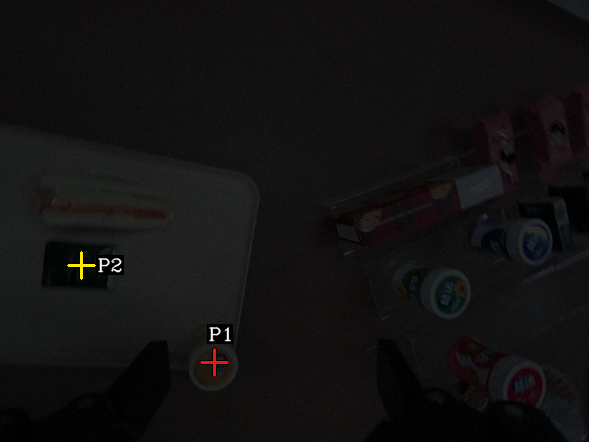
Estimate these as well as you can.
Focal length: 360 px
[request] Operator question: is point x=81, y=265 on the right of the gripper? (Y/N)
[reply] N
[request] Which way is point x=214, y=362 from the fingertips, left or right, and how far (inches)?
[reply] left 3.4 inches
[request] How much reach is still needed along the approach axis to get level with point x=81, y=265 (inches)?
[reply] 9.8 inches
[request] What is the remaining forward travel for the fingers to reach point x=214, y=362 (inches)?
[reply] 9.0 inches
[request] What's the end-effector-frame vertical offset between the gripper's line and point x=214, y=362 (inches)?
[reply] down 5.4 inches
